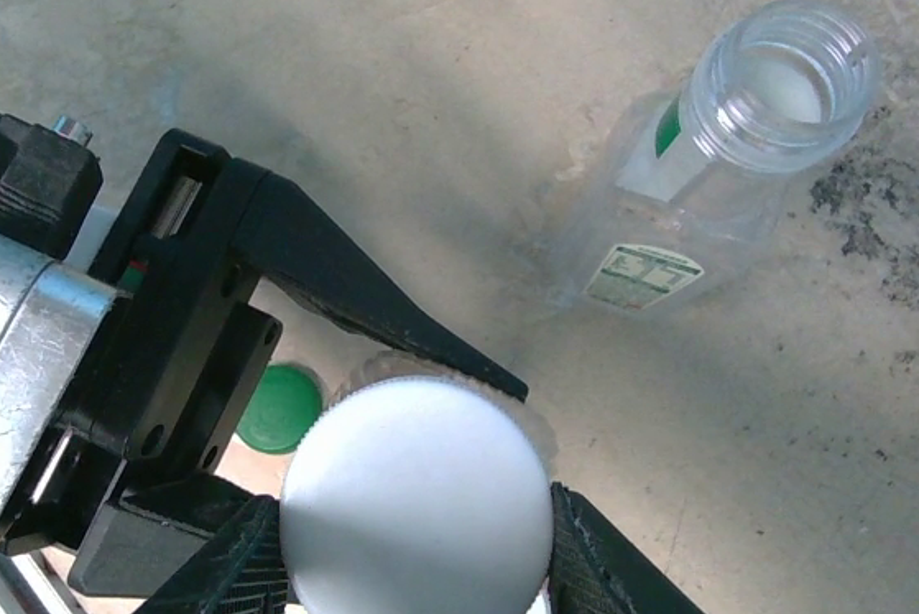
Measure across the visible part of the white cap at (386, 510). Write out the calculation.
Actual size ~ 3.8 cm
Edge pixels: (280, 508), (552, 514)
Size in pixels = sqrt((552 - 280)**2 + (514 - 508)**2) = 272 px
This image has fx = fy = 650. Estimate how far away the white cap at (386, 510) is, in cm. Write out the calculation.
Depth = focal length * actual size / size in pixels = 650 * 3.8 / 272 = 9.1 cm
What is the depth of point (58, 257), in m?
0.094
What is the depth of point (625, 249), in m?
0.223
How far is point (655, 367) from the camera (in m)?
0.295
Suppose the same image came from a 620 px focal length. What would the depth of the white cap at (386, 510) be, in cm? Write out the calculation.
Depth = focal length * actual size / size in pixels = 620 * 3.8 / 272 = 8.7 cm
